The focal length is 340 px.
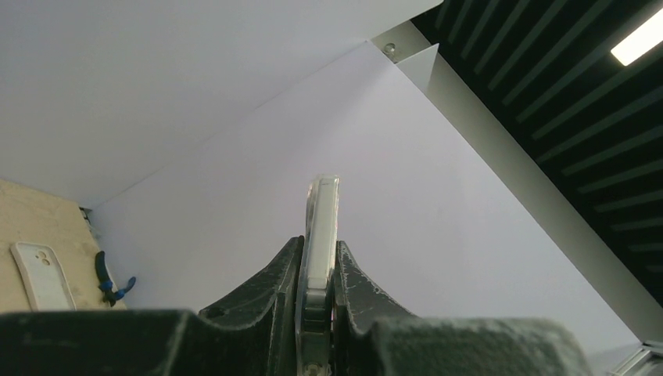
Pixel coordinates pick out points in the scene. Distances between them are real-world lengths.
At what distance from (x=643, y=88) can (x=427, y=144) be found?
6.238ft

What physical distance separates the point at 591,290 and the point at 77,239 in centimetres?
119.7

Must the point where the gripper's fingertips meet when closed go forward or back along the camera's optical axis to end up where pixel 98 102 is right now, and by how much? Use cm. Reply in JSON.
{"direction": "forward", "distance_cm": 49.7}

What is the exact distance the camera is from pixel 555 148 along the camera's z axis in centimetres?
257.7

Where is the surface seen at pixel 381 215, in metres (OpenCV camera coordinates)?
(0.116, 0.063, 0.861)

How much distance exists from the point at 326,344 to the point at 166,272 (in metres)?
0.868

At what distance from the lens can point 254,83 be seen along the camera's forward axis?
870mm

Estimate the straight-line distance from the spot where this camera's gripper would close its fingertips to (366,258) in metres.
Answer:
0.704

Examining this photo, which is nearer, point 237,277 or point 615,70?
point 237,277

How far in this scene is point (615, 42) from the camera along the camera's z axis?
1.976 m

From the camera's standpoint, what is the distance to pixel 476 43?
2.796 m

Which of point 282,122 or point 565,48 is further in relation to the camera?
point 565,48

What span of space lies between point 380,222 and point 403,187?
0.113m

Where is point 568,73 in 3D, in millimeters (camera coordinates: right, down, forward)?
(1564, -794, 2247)

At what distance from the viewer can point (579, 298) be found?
785 mm

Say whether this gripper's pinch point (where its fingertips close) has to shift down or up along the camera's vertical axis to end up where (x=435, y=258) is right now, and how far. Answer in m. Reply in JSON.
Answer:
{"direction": "down", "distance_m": 0.142}

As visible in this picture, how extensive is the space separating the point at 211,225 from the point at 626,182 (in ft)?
8.711

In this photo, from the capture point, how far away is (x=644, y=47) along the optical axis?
5.941 ft

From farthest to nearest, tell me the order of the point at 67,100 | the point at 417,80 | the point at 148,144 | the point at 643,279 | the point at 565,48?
the point at 643,279
the point at 565,48
the point at 417,80
the point at 148,144
the point at 67,100

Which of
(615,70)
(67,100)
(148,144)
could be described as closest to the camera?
(67,100)

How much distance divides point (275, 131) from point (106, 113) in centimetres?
39.8

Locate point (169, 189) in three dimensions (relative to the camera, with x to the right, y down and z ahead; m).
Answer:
(-0.455, -0.005, 0.909)

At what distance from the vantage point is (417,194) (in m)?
0.872

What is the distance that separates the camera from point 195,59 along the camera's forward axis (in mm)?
697

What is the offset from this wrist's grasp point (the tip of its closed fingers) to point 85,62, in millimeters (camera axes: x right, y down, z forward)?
(-422, -244, 420)

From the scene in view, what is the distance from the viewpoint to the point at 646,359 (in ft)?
2.387

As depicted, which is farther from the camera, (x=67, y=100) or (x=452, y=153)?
(x=452, y=153)
